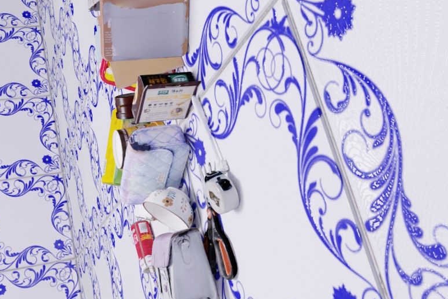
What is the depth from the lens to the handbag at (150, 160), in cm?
114.5
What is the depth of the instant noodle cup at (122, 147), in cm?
126.8
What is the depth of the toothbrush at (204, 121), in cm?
98.8
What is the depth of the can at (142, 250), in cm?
142.2
